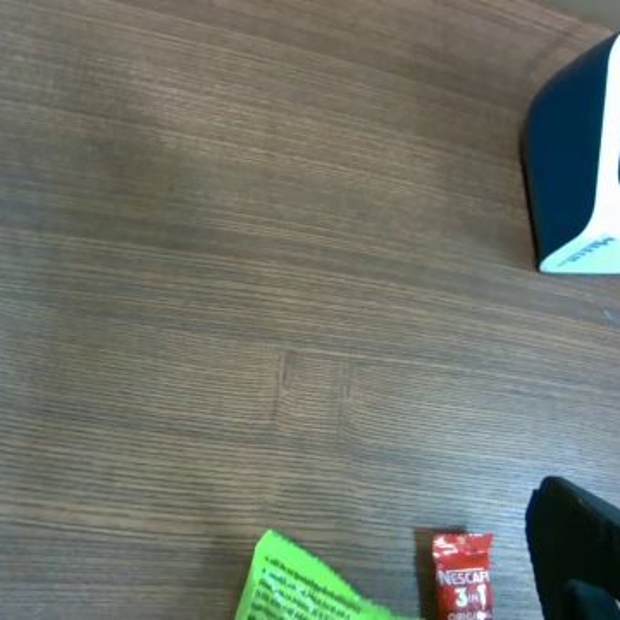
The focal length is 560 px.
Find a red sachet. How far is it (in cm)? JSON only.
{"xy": [460, 550], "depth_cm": 28.9}
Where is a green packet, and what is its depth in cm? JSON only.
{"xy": [295, 588], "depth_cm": 24.6}
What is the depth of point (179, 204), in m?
0.299
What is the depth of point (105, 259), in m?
0.282
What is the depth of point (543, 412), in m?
0.327
